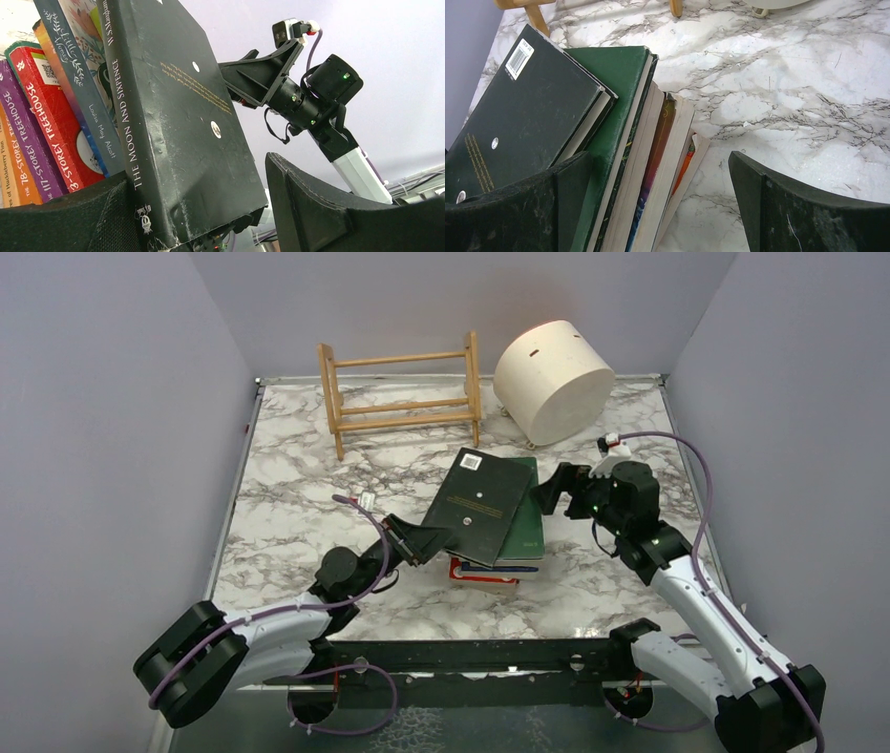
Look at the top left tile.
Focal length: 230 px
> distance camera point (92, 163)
Point (92, 163) lies at roughly 18.5 centimetres from the camera.
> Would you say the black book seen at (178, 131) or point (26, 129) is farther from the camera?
Of the pair the black book seen at (178, 131) and point (26, 129), the one farther out is point (26, 129).
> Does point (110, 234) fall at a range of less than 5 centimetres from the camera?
no
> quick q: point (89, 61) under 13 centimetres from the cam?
no
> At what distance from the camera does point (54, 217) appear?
The camera is separated from point (54, 217) by 5.3 centimetres.
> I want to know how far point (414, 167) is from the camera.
Seen from the camera, point (414, 167) lies at a depth of 72.8 centimetres.
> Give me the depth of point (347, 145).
Looking through the camera, point (347, 145) is about 39.3 centimetres away.
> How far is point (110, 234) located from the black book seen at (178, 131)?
The distance of point (110, 234) from the black book seen at (178, 131) is about 6.0 centimetres.
